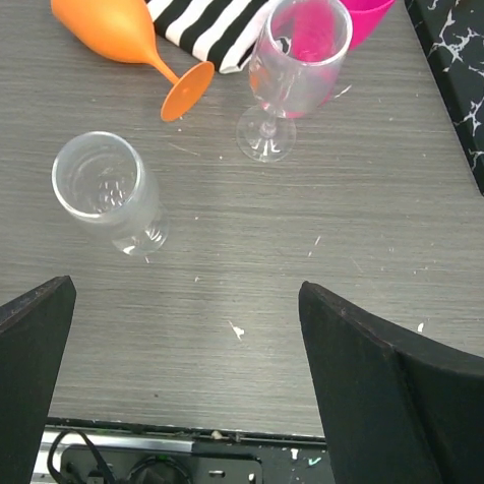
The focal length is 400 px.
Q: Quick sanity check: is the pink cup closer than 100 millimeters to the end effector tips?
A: No
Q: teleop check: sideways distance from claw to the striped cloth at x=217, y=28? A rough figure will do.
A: Approximately 30 millimeters right.
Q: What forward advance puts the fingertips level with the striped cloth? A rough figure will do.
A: Roughly 388 millimeters.
